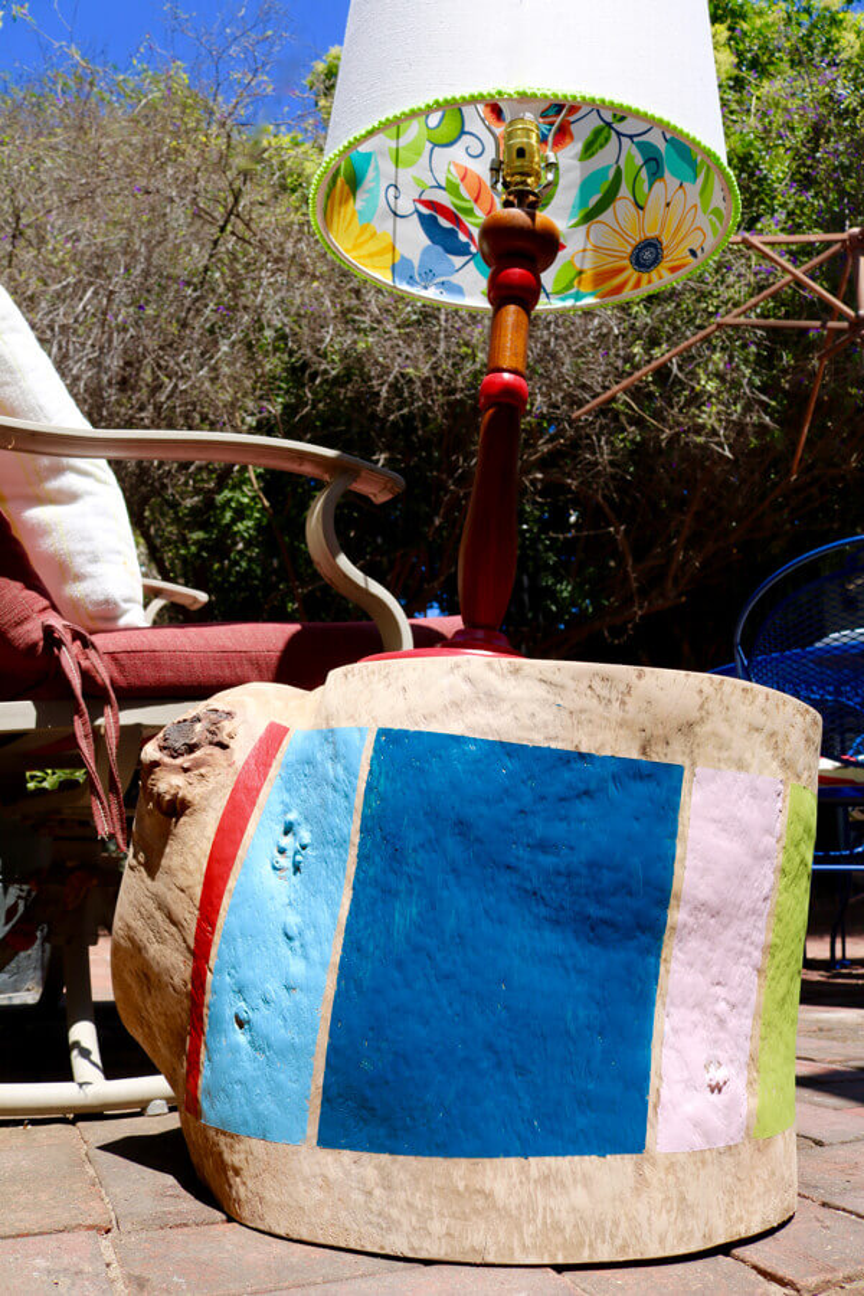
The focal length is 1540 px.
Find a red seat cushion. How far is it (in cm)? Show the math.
Location: (244, 654)
Endpoints: (42, 694), (460, 625)
Span in the image = sqrt((460 - 42)^2 + (694 - 625)^2) = 424 px
Actual span: about 38.8 cm
Distance = focal length * actual span / span in the image = 1540 * 38.8 / 424 = 140.9 cm
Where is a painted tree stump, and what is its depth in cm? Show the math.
Location: (477, 952)
Endpoints: (114, 929), (799, 975)
Span in the image = sqrt((799 - 114)^2 + (975 - 929)^2) = 687 px
Actual span: about 48.6 cm
Distance = focal length * actual span / span in the image = 1540 * 48.6 / 687 = 108.9 cm
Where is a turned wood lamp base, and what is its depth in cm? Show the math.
Location: (501, 428)
Endpoints: (475, 653), (523, 208)
Span in the image = sqrt((523 - 475)^2 + (653 - 208)^2) = 448 px
Actual span: about 35.6 cm
Distance = focal length * actual span / span in the image = 1540 * 35.6 / 448 = 122.4 cm
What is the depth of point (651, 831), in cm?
108.9
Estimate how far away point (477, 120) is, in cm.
157.8
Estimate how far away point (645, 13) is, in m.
1.282
